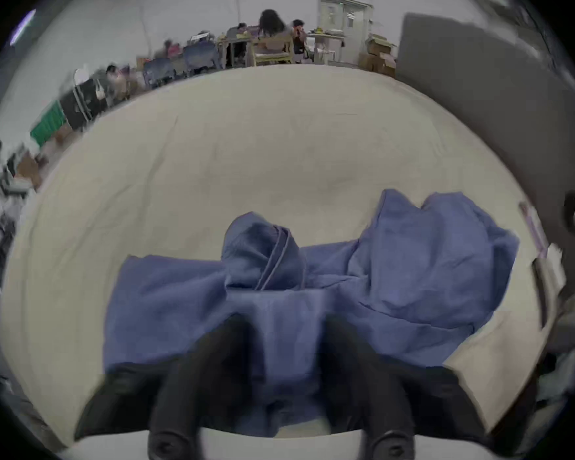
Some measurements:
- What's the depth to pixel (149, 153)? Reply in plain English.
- From where the picture was taken, pixel (149, 153) is about 0.28 meters away.
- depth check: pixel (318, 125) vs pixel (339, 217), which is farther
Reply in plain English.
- Of pixel (318, 125) and pixel (339, 217), the more distant from the viewpoint is pixel (318, 125).
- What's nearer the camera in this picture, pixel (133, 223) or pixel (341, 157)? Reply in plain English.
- For pixel (133, 223) versus pixel (341, 157), closer to the camera is pixel (133, 223).
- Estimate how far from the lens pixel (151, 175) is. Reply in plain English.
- The depth of pixel (151, 175) is 0.24 meters.
